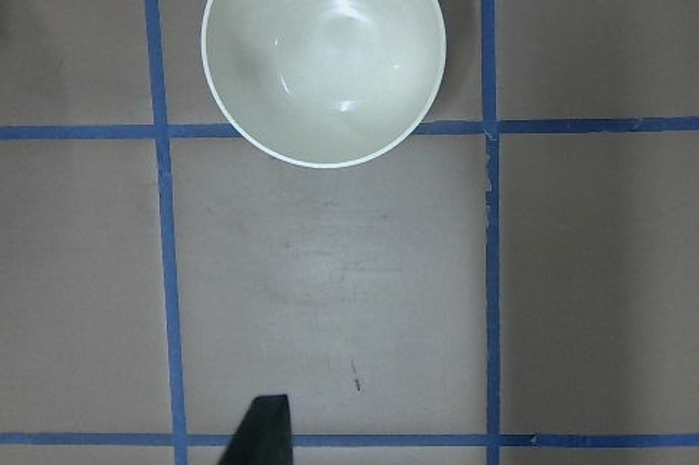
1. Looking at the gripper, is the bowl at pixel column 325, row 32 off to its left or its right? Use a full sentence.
From the hand's current position, the bowl at pixel column 325, row 32 is to the left.
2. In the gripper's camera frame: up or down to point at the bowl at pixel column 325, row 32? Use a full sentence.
To be aimed dead at the bowl at pixel column 325, row 32, I should move in my camera view up.
